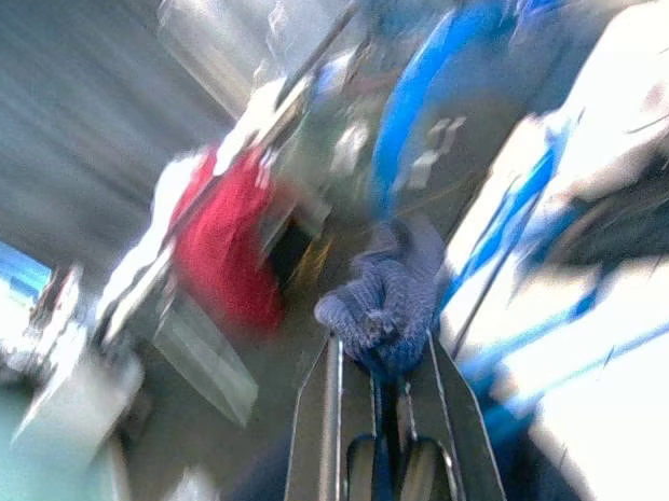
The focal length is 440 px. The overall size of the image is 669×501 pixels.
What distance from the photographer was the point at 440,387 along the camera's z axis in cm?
7.2

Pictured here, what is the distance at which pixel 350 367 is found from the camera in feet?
0.248

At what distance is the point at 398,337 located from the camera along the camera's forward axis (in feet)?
0.255

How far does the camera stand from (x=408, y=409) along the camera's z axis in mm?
69

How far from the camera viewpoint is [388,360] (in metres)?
0.076

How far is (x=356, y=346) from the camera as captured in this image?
0.077 m
